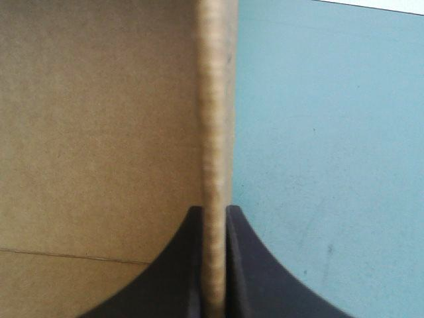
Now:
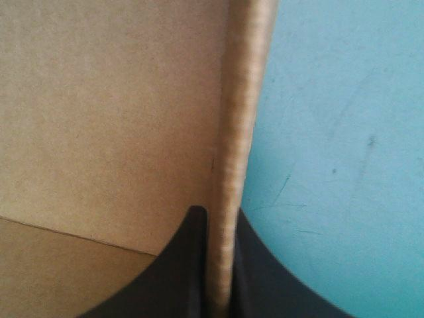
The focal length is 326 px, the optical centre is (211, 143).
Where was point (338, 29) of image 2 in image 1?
[299, 170]
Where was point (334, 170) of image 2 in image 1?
[305, 271]
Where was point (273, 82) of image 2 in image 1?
[258, 204]
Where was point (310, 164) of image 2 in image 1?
[287, 266]
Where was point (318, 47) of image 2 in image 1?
[286, 181]
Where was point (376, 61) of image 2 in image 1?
[326, 191]
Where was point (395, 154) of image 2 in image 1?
[349, 259]
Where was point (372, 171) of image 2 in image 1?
[334, 272]
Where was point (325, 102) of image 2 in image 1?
[294, 219]
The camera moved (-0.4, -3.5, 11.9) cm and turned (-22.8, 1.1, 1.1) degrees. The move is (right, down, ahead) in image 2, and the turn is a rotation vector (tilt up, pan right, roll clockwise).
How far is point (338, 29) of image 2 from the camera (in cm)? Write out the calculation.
Match in image 1: (299, 170)
Lens distortion: small
With the camera's turn undone = (299, 170) rotated by (22.8, -1.1, -1.1) degrees = (296, 35)
Parallax in x = 296 − 338 = -42 px
Pixels from centre = 296 − 211 = 85 px
Depth = (focal length × move right − pixels from centre × move ahead) ÷ parallax = (326 × (-0.4) − 85 × 11.9) ÷ (-42) = (-130.4 − 1011.5) ÷ (-42) = -1141.9 ÷ (-42) = 27.2 cm
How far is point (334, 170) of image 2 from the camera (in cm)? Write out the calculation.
Match in image 1: (305, 271)
Lens distortion: small
With the camera's turn undone = (305, 271) rotated by (22.8, -1.1, -1.1) degrees = (293, 133)
Parallax in x = 293 − 334 = -41 px
Pixels from centre = 293 − 211 = 82 px
Depth = (focal length × move right − pixels from centre × move ahead) ÷ parallax = (326 × (-0.4) − 82 × 11.9) ÷ (-41) = (-130.4 − 975.8) ÷ (-41) = -1106.2 ÷ (-41) = 27.0 cm
